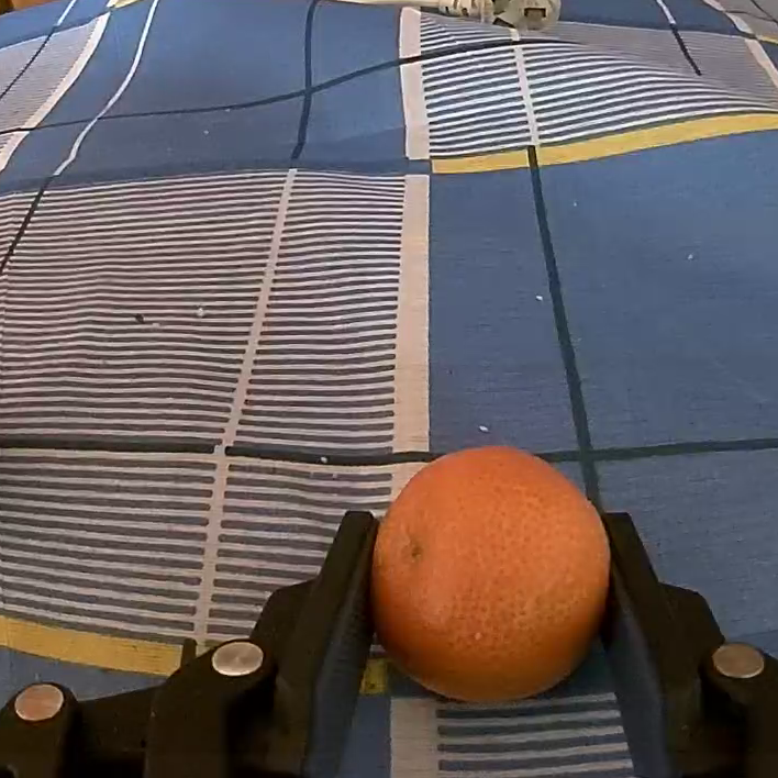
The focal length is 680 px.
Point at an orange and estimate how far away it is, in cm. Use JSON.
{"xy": [490, 571], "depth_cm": 9.1}
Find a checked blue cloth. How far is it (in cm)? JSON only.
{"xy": [721, 266], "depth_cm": 18.2}
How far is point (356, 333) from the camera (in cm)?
16.1
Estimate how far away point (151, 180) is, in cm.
20.2
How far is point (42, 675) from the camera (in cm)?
9.7
